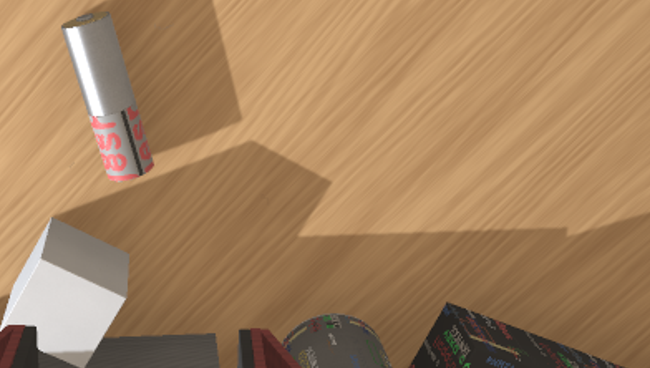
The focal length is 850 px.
Between the block at (68,292) and the surface at (211,325), which is at greater depth? Answer in a sentence. As for the block at (68,292) and the surface at (211,325), the farther away is the surface at (211,325).
So how far is the battery at (108,95) from the block at (68,292), in millimetres? A rough figure will do. Answer in a sentence. The battery at (108,95) and the block at (68,292) are 85 mm apart.
Could you estimate how far the surface at (431,143) is from the camera, in millimetres? A rough figure will do. Answer in a sentence. Measured from the camera, the surface at (431,143) is 398 mm away.
Does the surface at (354,226) or the battery at (108,95) sit farther from the camera? Answer in a sentence. When the surface at (354,226) and the battery at (108,95) are compared by camera distance, the farther is the surface at (354,226).
